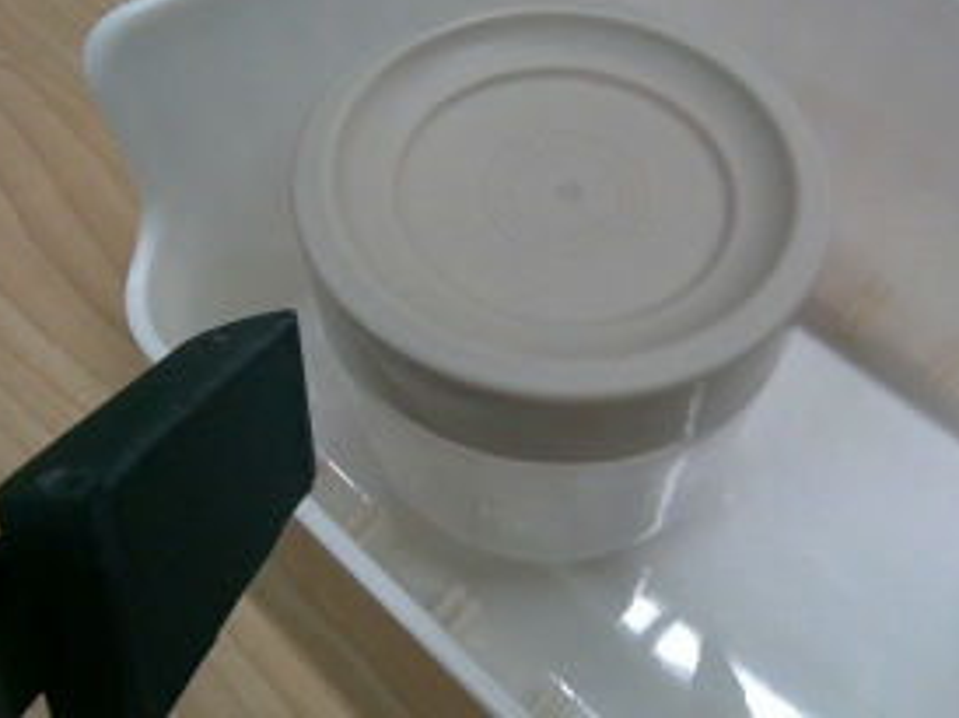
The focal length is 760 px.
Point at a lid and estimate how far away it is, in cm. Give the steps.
Location: (561, 187)
Endpoints: (299, 203), (824, 203)
Size in pixels = 824 − 299 = 525 px
True size ≈ 7.4 cm
Distance from the camera = focal length × true size / size in pixels = 760 × 7.4 / 525 = 10.7 cm
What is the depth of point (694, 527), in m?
0.17
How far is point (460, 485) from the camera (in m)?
0.14
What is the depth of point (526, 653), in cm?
15.4
